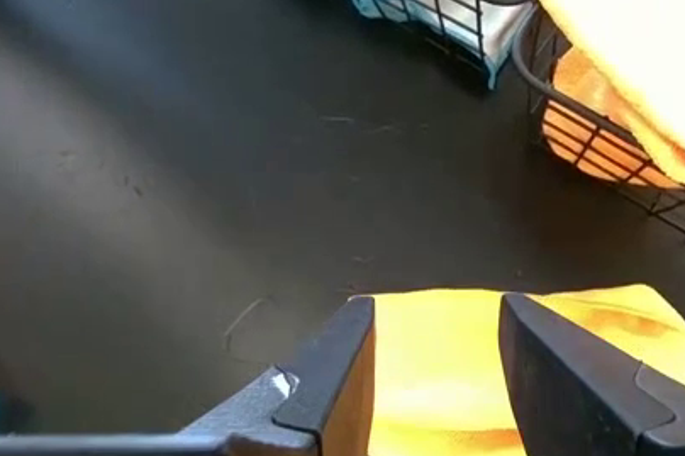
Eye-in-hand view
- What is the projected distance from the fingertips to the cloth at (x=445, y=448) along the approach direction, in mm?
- about 154 millimeters
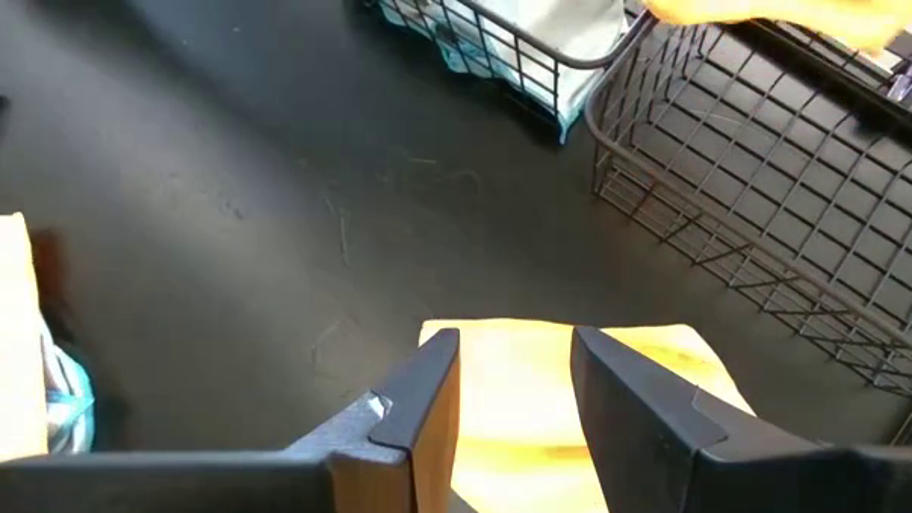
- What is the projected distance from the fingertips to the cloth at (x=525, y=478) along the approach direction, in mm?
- about 148 millimeters
